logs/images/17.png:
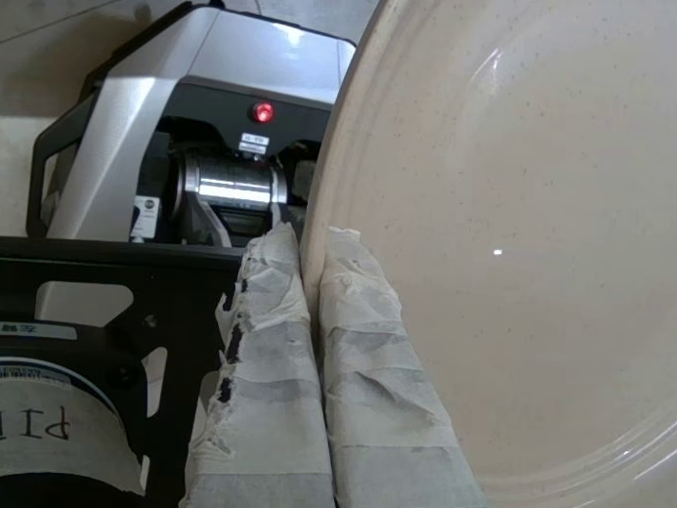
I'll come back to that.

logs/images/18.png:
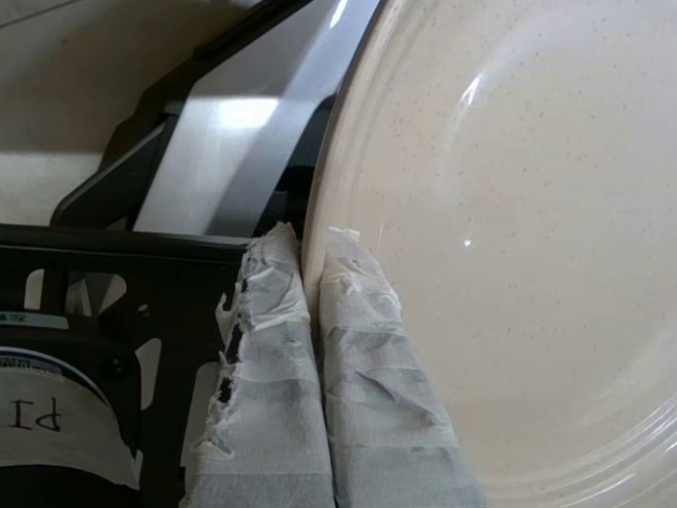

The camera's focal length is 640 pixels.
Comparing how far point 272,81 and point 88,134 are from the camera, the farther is point 88,134.
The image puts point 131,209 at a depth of 18 inches.
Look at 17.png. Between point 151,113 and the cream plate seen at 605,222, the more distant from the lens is point 151,113.
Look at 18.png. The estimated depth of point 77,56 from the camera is 24 inches.
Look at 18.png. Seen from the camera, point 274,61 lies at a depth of 18 inches.
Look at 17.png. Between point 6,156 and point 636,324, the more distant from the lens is point 6,156.
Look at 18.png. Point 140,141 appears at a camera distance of 17 inches.
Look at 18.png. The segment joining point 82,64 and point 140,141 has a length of 9 inches.
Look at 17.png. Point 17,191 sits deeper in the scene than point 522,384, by 34 inches.
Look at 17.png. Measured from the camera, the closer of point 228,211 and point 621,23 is point 621,23.
